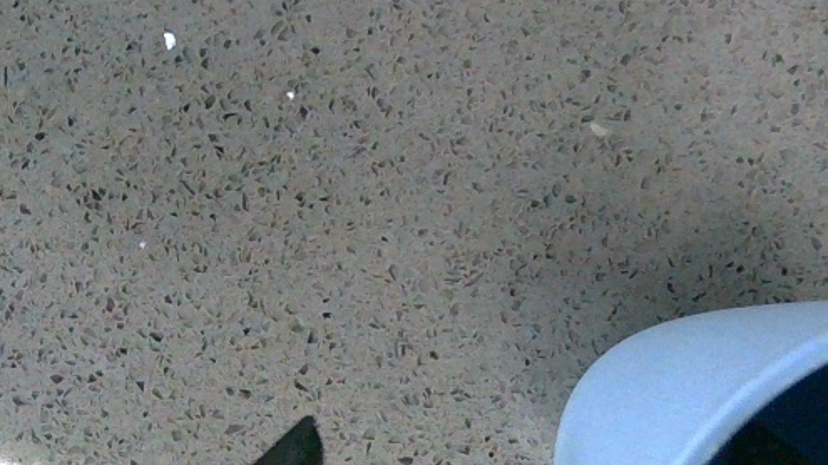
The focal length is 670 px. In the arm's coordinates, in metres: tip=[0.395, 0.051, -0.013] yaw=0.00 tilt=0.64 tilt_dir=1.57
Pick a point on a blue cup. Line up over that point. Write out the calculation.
Blue cup: at (676, 424)
Spot straight below the gripper: (489, 417)
Gap right in the picture: about 0.014 m
Gap up in the picture: about 0.005 m
Picture right, in the arm's axes = (cos(yaw), sin(yaw)) = (cos(0.00), sin(0.00)) = (1.000, 0.000)
Picture up, in the arm's axes = (-sin(yaw), cos(yaw)) = (0.000, 1.000)
Move = gap right * picture right + gap up * picture up = 0.014 * (1.000, 0.000) + 0.005 * (0.000, 1.000) = (0.014, 0.005) m
New position = tip + move = (0.395, 0.051) + (0.014, 0.005) = (0.409, 0.056) m
Length of the move = sqrt(0.014^2 + 0.005^2) = 0.015 m
Lined up before the move (within 0.02 m)? 0.015 < 0.02, so yes
